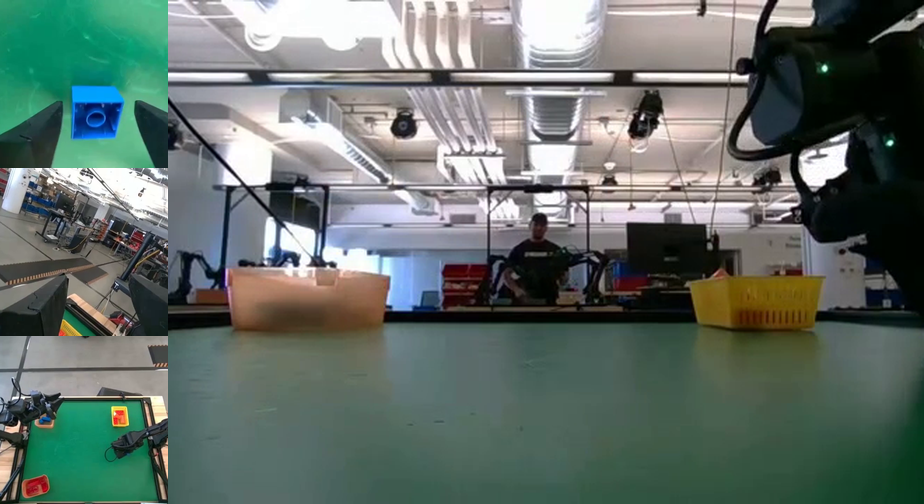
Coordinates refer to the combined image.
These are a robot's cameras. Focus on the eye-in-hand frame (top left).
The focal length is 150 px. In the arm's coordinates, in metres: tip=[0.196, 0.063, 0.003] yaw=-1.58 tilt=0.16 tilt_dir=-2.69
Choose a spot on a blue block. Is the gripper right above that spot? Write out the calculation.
Blue block: pixel (95, 112)
Going straight down, the gripper lands at: (103, 109)
Error right in the picture ≈ -0.006 m
Error up in the picture ≈ 0.004 m
Picture right, in the arm's axes = (cos(yaw), sin(yaw)) = (cos(-1.58), sin(-1.58)) = (-0.009, -1.000)
Picture up, in the arm's axes = (-sin(yaw), cos(yaw)) = (1.000, -0.009)
Move = error right × picture right + error up × picture up = -0.006 × (-0.009, -1.000) + 0.004 × (1.000, -0.009) = (0.004, 0.006) m
Target = tip + move = (0.196, 0.063) + (0.004, 0.006) = (0.200, 0.069) m
Distance to move = √(0.004² + 0.006²) = 0.007 m
Lined up (within 0.02 m)? 0.007 < 0.02, so yes
